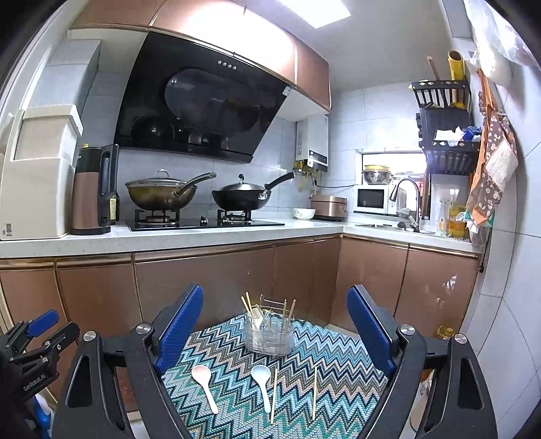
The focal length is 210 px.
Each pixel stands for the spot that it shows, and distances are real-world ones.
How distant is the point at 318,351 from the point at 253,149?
3.984 ft

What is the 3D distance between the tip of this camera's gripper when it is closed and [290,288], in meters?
0.91

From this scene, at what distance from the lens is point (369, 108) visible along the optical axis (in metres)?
1.62

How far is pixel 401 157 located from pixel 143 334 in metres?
1.99

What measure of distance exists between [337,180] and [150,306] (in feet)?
6.06

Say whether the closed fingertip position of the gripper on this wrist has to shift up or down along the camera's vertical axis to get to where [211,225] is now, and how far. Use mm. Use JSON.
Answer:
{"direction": "up", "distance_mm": 55}

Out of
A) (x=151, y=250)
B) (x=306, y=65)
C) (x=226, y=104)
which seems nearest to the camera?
(x=151, y=250)

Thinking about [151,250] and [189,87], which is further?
[189,87]

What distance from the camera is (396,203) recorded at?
1475 mm

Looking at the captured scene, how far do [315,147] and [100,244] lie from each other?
1.73m

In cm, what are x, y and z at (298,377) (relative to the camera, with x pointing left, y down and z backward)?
(-6.3, 39.3, -44.9)

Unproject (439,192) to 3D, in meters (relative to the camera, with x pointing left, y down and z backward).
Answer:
(-1.308, -0.297, -1.249)

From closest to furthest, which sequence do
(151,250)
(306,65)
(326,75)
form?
(151,250), (306,65), (326,75)

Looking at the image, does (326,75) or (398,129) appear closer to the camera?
(326,75)

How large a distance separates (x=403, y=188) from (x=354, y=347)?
4.555ft

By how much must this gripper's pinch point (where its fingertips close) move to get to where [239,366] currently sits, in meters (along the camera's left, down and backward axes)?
(0.101, 0.344, -0.353)

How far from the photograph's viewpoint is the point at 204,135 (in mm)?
1029

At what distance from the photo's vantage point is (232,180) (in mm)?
1354

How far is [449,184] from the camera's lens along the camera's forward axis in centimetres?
117.3

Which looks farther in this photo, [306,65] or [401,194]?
[401,194]

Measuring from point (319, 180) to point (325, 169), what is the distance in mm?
187

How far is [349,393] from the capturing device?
36.7 centimetres

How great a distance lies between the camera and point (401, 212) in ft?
4.72

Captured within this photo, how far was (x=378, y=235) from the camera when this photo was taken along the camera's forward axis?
44.41 inches

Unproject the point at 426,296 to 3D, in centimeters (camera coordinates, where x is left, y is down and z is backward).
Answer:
(-85.7, 38.0, -90.1)

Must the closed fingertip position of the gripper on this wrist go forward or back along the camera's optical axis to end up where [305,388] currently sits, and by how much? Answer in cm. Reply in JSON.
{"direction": "forward", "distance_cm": 27.3}

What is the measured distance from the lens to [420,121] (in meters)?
0.94
